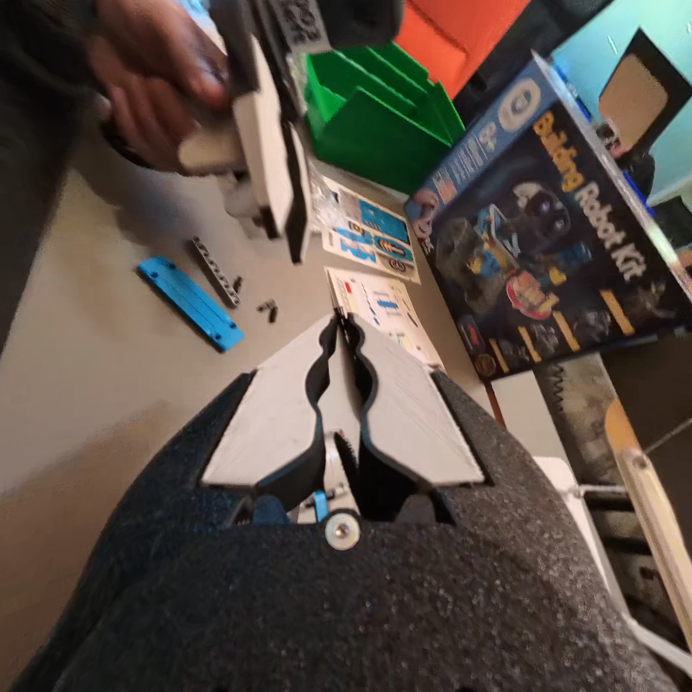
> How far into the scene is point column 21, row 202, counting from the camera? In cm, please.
18.1
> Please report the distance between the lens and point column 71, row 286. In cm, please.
19.3
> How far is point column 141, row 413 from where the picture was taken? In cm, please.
18.9
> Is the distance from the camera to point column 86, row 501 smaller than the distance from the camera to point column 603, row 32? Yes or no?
yes
